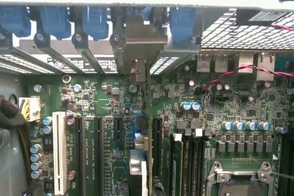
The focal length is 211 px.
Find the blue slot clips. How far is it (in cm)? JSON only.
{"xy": [55, 20], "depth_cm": 9.7}
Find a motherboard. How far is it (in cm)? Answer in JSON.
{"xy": [119, 126], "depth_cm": 21.7}
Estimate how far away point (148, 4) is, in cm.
7.1
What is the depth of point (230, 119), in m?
0.23
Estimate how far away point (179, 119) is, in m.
0.23
